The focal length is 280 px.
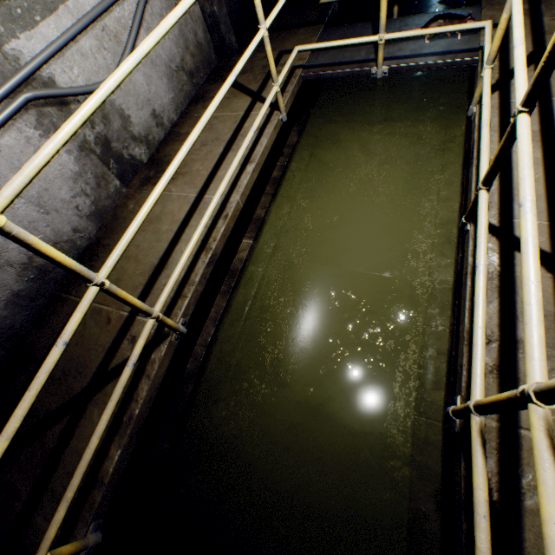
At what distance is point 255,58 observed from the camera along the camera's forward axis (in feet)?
12.3

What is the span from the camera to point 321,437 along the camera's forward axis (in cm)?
232

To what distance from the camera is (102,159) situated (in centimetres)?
271

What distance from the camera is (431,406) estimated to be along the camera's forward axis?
2.13 metres

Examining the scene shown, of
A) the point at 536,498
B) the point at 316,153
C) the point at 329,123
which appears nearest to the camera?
the point at 536,498

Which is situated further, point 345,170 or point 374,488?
point 345,170

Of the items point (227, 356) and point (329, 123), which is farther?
point (329, 123)

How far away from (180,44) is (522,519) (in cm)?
489

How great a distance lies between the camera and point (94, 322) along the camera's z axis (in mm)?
2227

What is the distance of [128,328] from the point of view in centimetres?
212

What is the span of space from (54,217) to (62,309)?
2.63 feet

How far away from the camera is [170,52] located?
321 centimetres

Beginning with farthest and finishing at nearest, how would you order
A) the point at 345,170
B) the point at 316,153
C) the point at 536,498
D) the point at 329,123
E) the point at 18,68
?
the point at 329,123 > the point at 316,153 > the point at 345,170 > the point at 18,68 > the point at 536,498

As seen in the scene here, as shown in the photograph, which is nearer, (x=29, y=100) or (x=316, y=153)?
(x=29, y=100)

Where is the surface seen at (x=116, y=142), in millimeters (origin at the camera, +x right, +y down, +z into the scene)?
(-1629, -1366, 2811)

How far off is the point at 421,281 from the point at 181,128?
3.22 meters

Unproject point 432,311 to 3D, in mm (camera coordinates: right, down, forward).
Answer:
(1377, 305, 2469)

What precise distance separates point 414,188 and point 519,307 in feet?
7.15

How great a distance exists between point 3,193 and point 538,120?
3.30m

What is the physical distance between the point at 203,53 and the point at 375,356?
170 inches

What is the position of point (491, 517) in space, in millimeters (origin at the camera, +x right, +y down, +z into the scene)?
(909, 1020, 1181)

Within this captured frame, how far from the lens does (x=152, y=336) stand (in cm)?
203

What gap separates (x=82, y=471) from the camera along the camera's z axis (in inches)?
56.1
